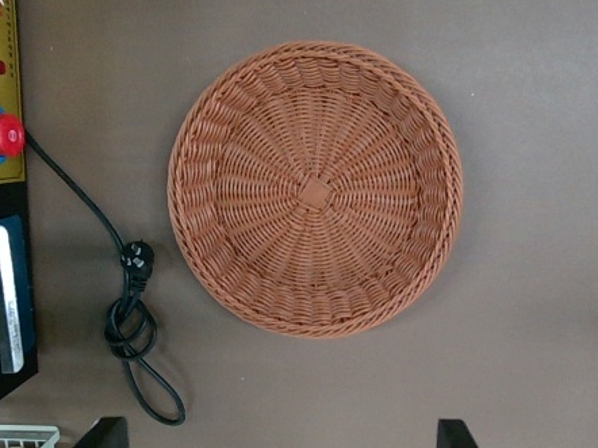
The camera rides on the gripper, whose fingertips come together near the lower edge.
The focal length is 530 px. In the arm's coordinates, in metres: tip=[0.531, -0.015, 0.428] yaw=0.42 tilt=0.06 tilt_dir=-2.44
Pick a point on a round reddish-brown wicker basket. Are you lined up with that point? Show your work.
Round reddish-brown wicker basket: pixel (317, 183)
Where the gripper would land: (335, 237)
Error right in the image ≈ -0.019 m
Error up in the image ≈ 0.058 m
Image right, in the arm's axes = (cos(yaw), sin(yaw)) = (cos(0.42), sin(0.42)) = (0.913, 0.408)
Image up, in the arm's axes = (-sin(yaw), cos(yaw)) = (-0.408, 0.913)
Move = error right * image right + error up * image up = -0.019 * (0.913, 0.408) + 0.058 * (-0.408, 0.913) = (-0.041, 0.045) m
Goal = tip + move = (0.531, -0.015) + (-0.041, 0.045) = (0.490, 0.030) m
Length of the move = sqrt((-0.041)^2 + 0.045^2) = 0.061 m
Lined up (within 0.02 m)? 0.061 >= 0.02, so no
